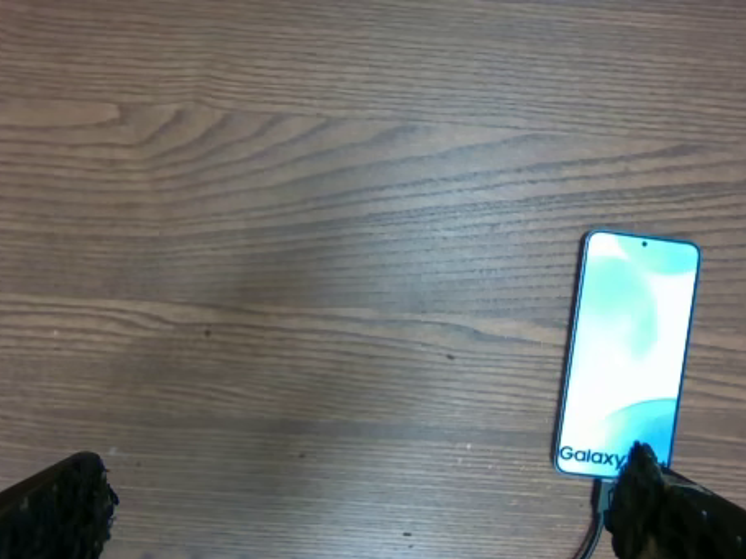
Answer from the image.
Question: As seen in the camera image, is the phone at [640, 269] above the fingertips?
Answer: Yes.

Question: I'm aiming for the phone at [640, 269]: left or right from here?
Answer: The phone? right.

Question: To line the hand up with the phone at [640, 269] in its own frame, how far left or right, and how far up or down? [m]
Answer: It's 0.173 m to the right and 0.062 m down.

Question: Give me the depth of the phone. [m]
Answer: Its depth is about 0.338 m.

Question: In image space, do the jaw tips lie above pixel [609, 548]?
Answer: Yes.

